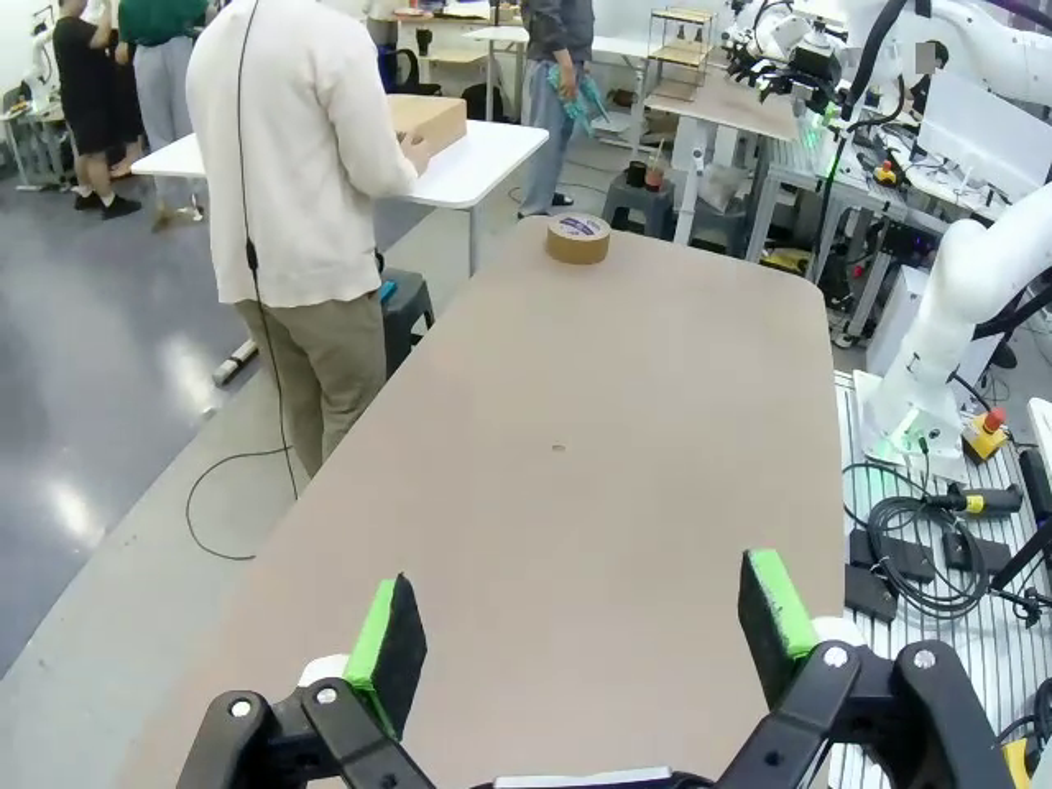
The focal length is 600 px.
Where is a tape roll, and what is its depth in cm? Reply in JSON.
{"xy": [577, 239], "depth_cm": 97.8}
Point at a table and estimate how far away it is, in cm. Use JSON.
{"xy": [656, 493], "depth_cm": 64.8}
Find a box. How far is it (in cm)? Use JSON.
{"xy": [426, 119], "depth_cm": 131.0}
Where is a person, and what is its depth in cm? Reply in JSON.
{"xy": [304, 181], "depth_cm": 89.7}
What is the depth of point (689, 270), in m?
1.01
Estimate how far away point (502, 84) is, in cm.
348.6
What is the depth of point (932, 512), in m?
0.80
